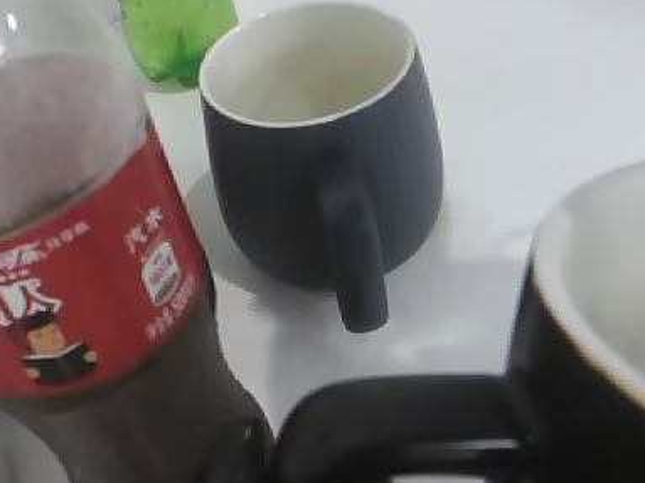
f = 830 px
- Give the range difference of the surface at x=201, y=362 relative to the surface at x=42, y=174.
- 5.5 cm
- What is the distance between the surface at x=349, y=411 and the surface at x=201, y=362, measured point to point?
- 11.5 cm
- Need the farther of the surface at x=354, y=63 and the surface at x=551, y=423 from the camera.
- The surface at x=354, y=63
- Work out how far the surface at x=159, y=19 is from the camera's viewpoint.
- 43.0 cm
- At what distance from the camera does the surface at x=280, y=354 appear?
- 30.9 cm
